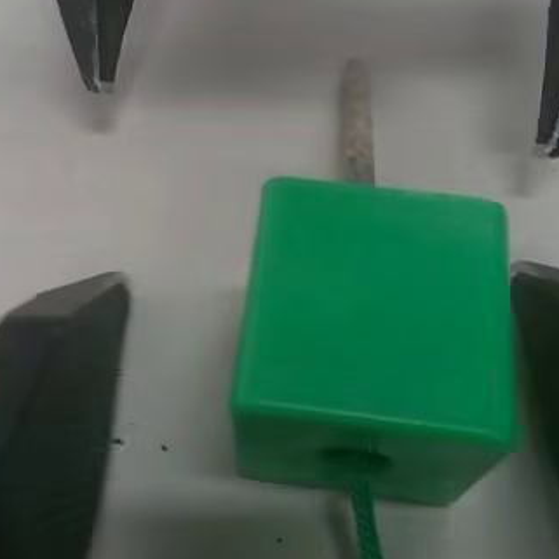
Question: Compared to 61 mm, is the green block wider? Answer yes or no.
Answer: No.

